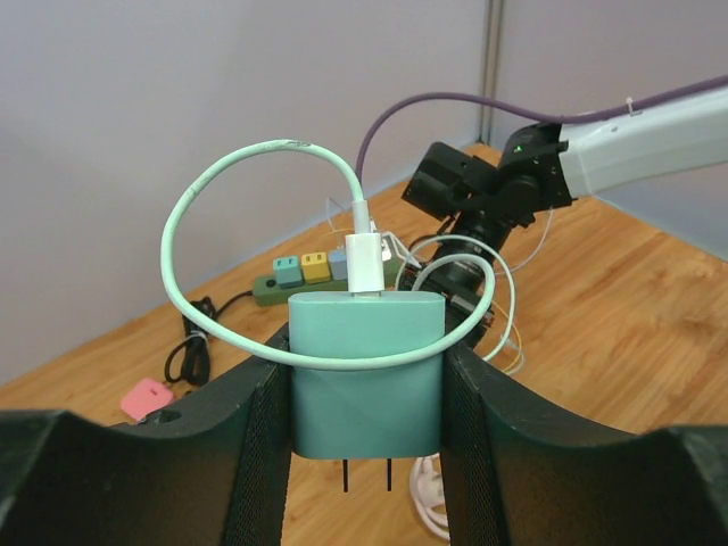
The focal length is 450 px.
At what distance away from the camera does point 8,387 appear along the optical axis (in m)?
0.670

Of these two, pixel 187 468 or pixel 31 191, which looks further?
pixel 31 191

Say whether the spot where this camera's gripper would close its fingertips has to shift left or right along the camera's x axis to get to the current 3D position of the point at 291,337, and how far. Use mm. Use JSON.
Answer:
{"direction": "left", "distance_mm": 20}

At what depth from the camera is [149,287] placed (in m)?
0.744

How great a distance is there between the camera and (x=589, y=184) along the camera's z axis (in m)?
0.375

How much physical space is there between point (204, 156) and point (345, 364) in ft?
2.178

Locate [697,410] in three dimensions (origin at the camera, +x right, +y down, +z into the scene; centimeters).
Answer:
(41.0, 16.8, 55.1)

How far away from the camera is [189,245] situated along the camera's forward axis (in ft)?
2.454

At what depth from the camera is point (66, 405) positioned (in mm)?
638

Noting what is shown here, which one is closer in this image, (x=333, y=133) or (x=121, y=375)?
(x=121, y=375)

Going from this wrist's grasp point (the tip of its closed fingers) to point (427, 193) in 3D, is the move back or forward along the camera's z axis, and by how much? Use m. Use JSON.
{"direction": "forward", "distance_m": 0.298}

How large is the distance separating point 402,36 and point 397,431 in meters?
0.830

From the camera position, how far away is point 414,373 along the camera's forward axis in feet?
0.366

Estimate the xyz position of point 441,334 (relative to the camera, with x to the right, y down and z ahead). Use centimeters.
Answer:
(1.8, 1.5, 11.7)

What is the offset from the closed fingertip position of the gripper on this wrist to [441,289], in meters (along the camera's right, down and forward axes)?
(0.070, -0.008, 0.289)

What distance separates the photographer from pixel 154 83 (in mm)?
587

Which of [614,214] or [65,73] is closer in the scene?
[65,73]

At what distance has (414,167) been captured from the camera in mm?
1001

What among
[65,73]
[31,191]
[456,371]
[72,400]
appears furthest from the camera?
[72,400]

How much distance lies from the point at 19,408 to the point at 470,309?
66.5 cm

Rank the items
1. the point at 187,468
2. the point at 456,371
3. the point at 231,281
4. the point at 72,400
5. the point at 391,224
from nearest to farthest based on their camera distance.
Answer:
1. the point at 187,468
2. the point at 456,371
3. the point at 72,400
4. the point at 231,281
5. the point at 391,224

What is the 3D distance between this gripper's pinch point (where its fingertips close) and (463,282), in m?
0.311

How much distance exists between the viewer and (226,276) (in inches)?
31.50

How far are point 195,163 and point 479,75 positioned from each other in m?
0.648

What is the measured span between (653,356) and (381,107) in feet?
2.036

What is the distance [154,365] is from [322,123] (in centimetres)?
48.9

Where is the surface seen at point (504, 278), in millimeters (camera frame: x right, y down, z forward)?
(220, 3, 736)
